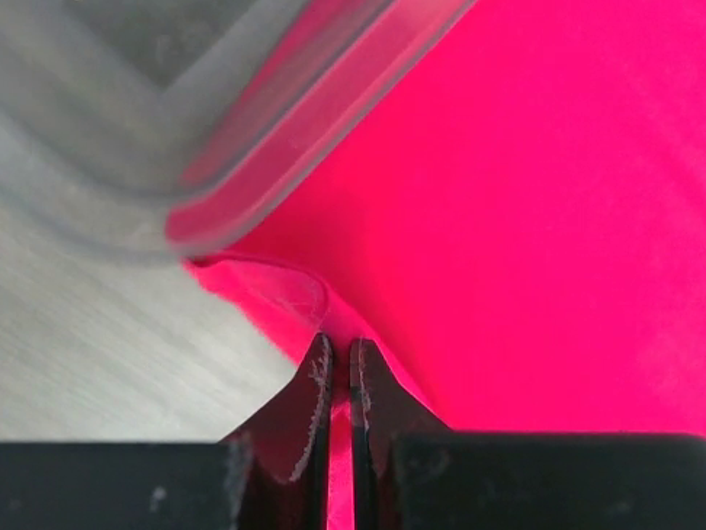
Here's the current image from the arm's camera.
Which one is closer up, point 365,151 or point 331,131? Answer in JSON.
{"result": "point 331,131"}
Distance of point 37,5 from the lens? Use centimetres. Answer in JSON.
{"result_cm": 20.8}
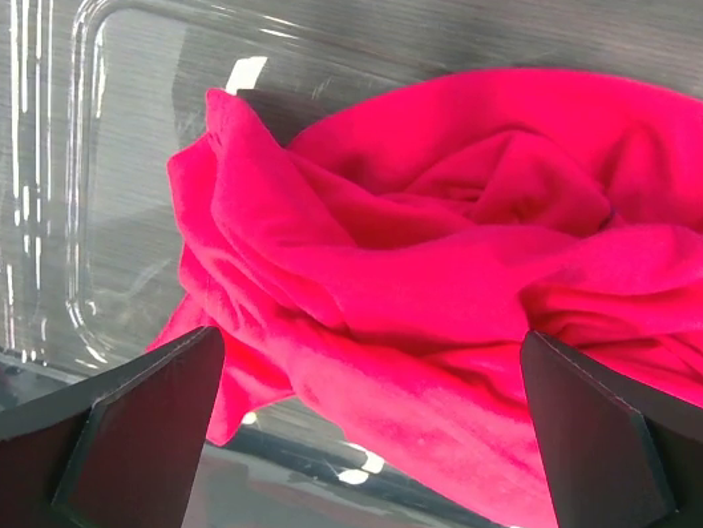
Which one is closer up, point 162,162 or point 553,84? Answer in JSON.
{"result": "point 553,84"}
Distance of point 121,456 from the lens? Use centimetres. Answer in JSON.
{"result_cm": 9.4}
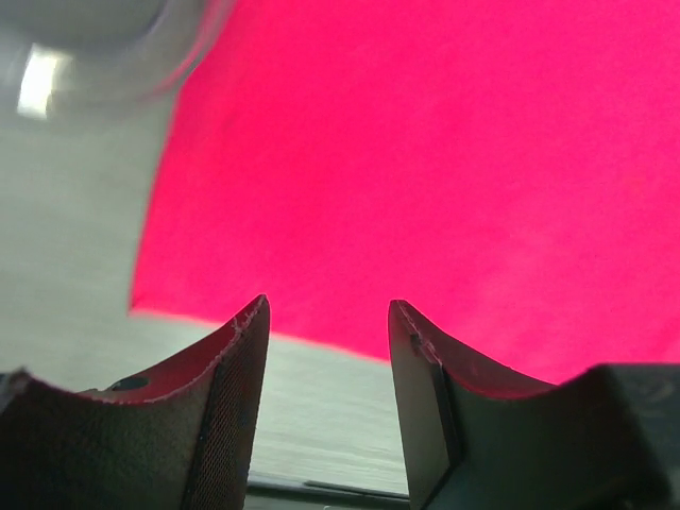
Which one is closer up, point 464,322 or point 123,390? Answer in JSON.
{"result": "point 123,390"}
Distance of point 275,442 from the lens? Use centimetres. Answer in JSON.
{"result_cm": 28.4}
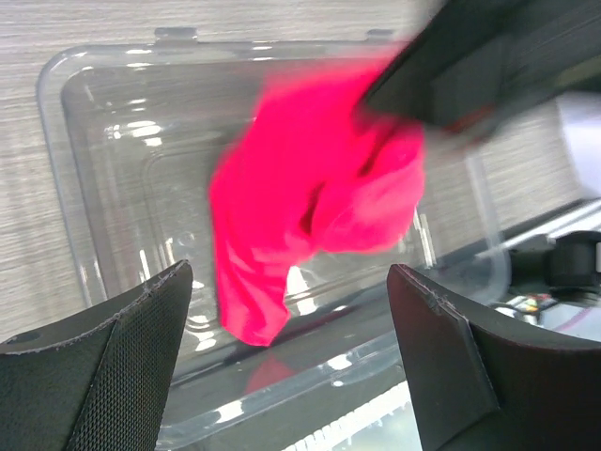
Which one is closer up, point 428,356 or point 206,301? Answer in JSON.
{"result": "point 428,356"}
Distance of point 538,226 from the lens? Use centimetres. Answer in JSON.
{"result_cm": 58.1}
